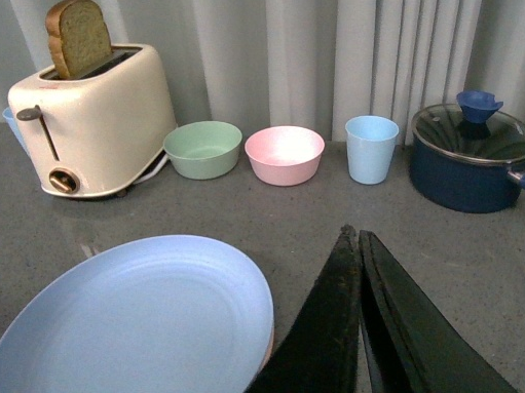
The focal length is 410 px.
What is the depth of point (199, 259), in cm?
43.2
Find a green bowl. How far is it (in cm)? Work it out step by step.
Pixel: (201, 149)
Endpoints: (164, 150), (238, 150)
Size in pixels = 238 − 164 = 74 px
Actual size ≈ 10.9 cm
Depth = focal length × actual size / size in pixels = 410 × 10.9 / 74 = 60.4 cm
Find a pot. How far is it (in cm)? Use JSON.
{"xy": [473, 154], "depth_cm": 51.1}
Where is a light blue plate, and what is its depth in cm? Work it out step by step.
Pixel: (166, 313)
Endpoints: (21, 313), (272, 313)
Size in pixels = 272 − 21 = 251 px
Actual size ≈ 21.7 cm
Depth = focal length × actual size / size in pixels = 410 × 21.7 / 251 = 35.4 cm
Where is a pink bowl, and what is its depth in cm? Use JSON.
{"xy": [284, 154], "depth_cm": 64.9}
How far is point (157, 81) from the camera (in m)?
0.620
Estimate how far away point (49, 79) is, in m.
0.524
